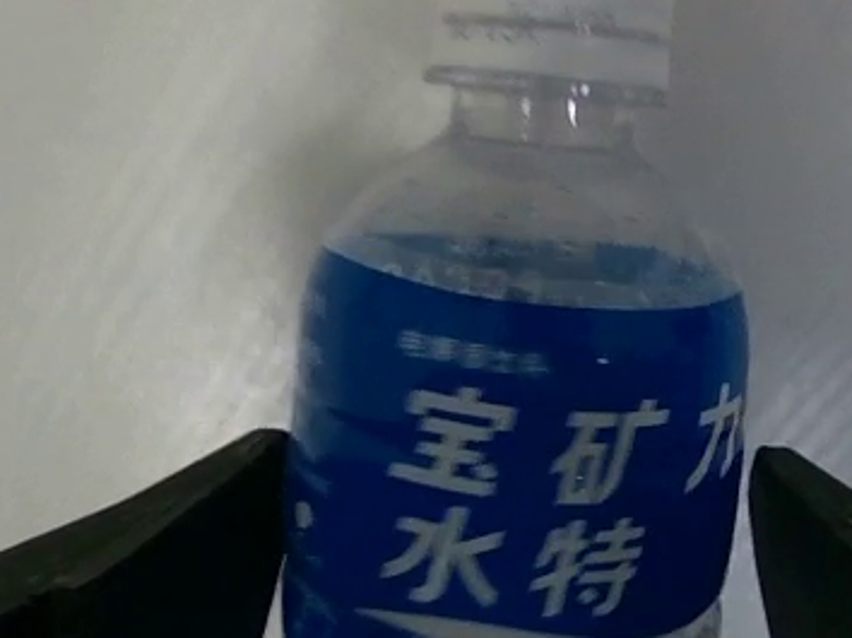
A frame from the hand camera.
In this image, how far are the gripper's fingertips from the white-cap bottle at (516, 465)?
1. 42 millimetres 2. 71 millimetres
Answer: 1
